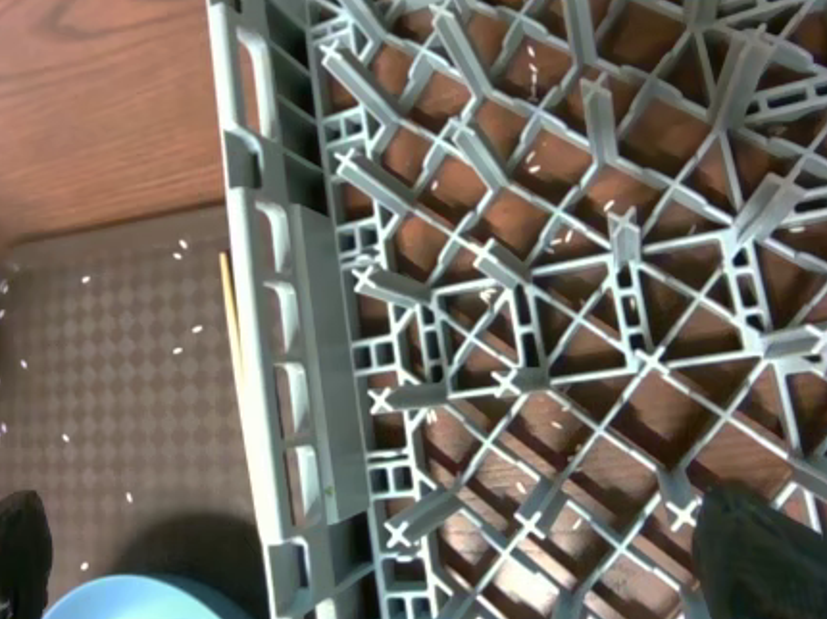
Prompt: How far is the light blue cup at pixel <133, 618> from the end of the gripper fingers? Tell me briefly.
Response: Measured from the fingertips, the light blue cup at pixel <133, 618> is 0.362 m away.

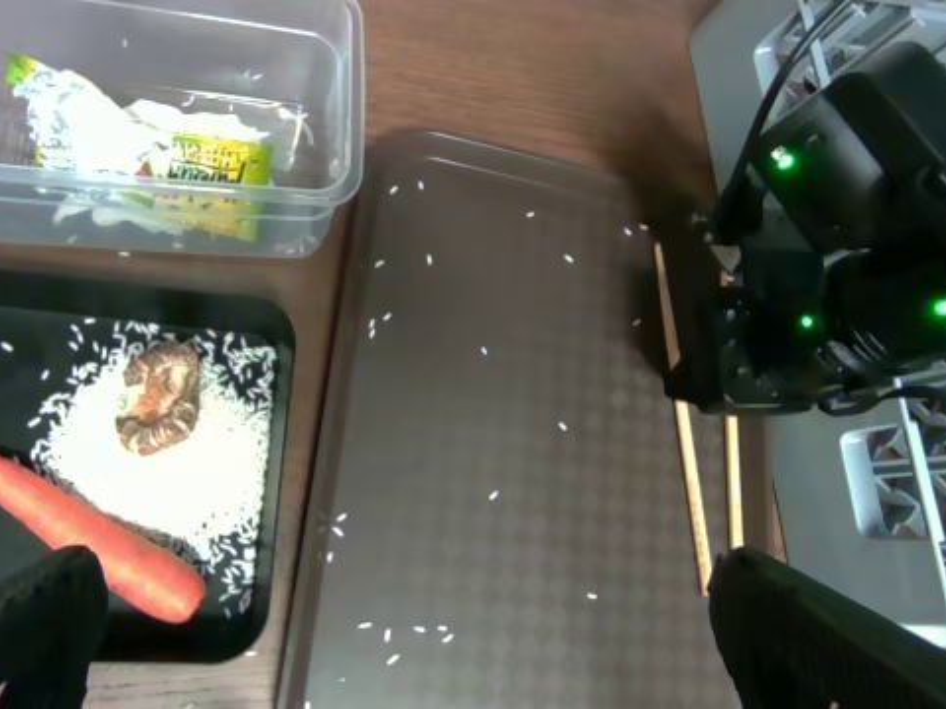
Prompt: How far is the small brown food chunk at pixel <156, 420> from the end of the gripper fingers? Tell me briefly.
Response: Measured from the fingertips, the small brown food chunk at pixel <156, 420> is 0.274 m away.

